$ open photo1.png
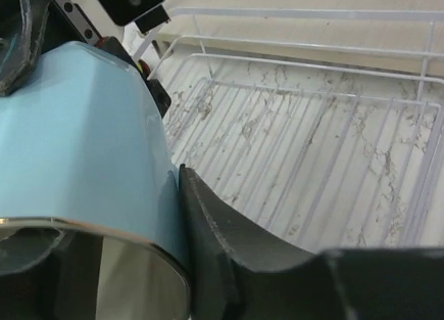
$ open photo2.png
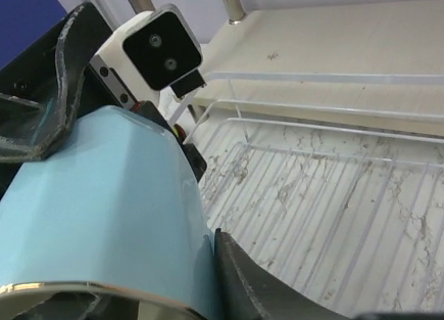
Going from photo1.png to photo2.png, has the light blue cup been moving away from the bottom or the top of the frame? the top
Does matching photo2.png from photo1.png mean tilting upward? yes
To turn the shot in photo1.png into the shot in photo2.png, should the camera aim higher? yes
